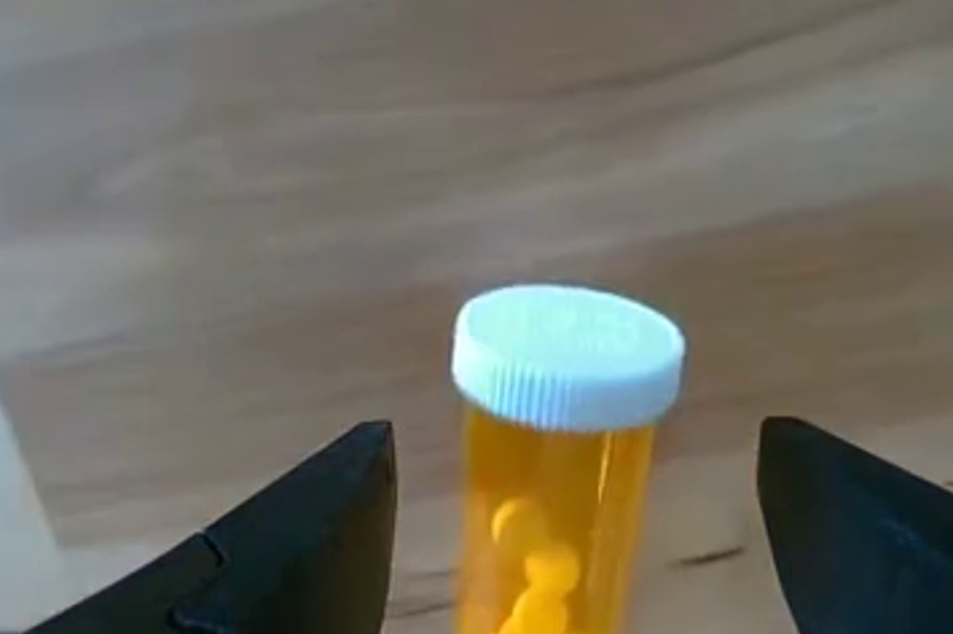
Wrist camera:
Question: Is the orange bottle less than 0.008 m from where the fingers end? (Y/N)
Answer: N

